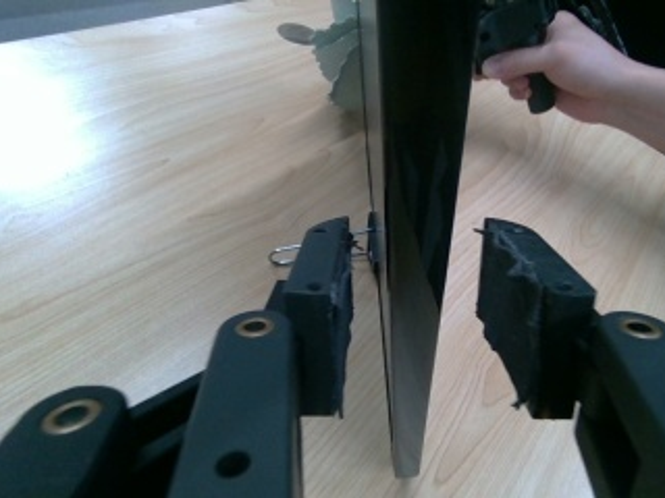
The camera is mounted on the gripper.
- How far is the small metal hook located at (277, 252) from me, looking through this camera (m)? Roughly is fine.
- 0.31 metres.
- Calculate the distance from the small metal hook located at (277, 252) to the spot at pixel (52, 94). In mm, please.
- 224 millimetres.
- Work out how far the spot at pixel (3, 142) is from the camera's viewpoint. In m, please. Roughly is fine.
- 0.33 metres.
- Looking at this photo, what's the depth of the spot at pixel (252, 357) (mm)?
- 65 millimetres.
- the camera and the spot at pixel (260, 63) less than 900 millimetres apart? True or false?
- True.
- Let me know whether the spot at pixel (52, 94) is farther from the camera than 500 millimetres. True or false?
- False.
